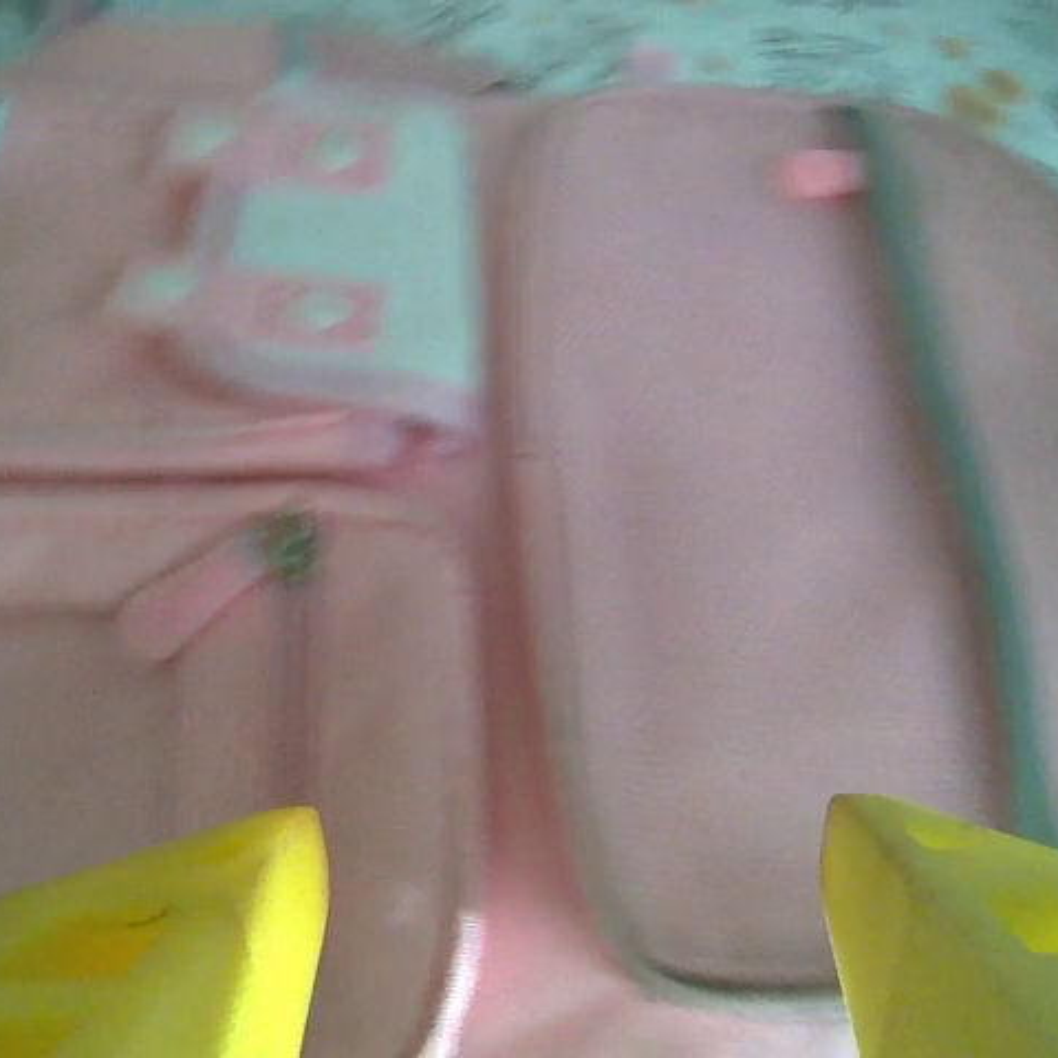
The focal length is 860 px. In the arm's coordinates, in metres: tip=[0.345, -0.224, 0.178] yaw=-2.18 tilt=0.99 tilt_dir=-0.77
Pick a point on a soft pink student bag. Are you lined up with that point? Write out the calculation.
Soft pink student bag: at (818, 497)
Going straight down, the gripper lands at: (484, 912)
Error right in the picture ~ 0.069 m
Error up in the picture ~ 0.083 m
Picture right, in the arm's axes = (cos(yaw), sin(yaw)) = (cos(-2.18), sin(-2.18)) = (-0.572, -0.820)
Picture up, in the arm's axes = (-sin(yaw), cos(yaw)) = (0.820, -0.572)
Move = error right * picture right + error up * picture up = 0.069 * (-0.572, -0.820) + 0.083 * (0.820, -0.572) = (0.029, -0.104) m
Goal = tip + move = (0.345, -0.224) + (0.029, -0.104) = (0.374, -0.328) m
Length of the move = sqrt(0.029**2 + (-0.104)**2) = 0.108 m
Lined up (within 0.02 m)? 0.108 >= 0.02, so no
